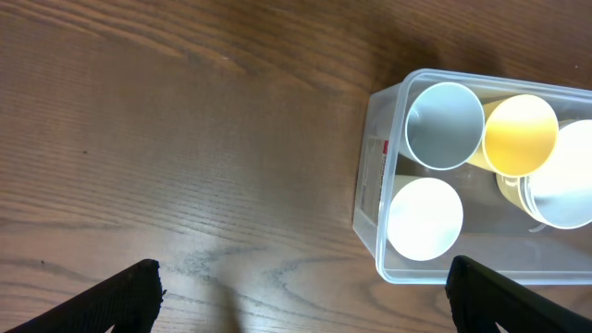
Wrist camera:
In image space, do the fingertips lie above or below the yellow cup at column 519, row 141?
below
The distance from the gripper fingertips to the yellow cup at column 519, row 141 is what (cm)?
30.4cm
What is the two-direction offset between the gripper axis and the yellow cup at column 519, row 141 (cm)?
right: 22.0cm, down: 3.6cm
